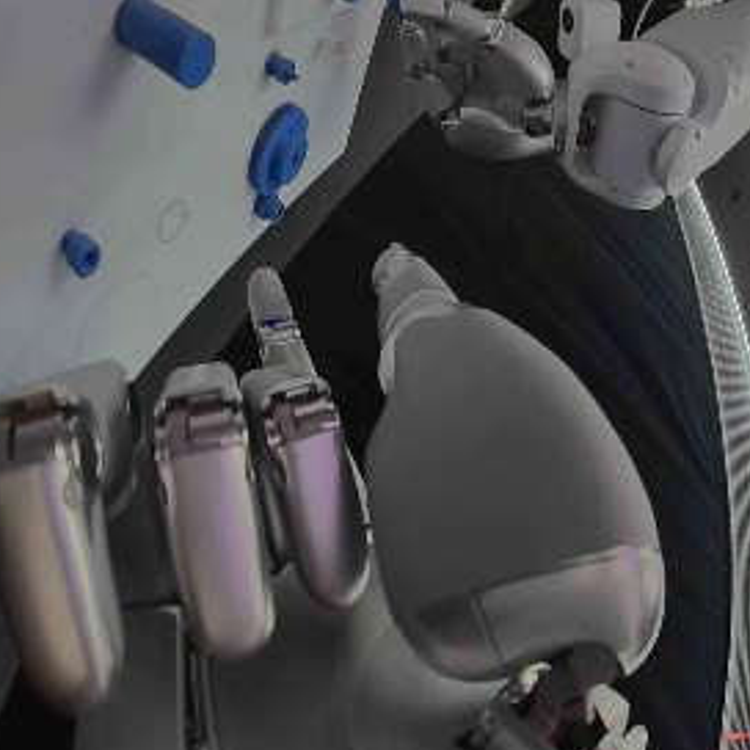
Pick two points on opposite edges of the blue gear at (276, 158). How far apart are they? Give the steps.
Real size ≈ 7.6 cm
Edges: (256, 210), (297, 105)
Apparent size = √((297 - 256)² + (210 - 105)²) = 113 px
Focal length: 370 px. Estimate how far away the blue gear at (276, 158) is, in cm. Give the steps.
Depth = focal length · real size / apparent size = 370 · 7.6 / 113 = 24.9 cm
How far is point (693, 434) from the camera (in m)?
1.11
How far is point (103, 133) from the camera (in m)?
0.11
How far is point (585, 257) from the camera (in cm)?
129.6
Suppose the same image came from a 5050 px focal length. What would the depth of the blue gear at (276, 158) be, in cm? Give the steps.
Depth = focal length · real size / apparent size = 5050 · 7.6 / 113 = 339.6 cm
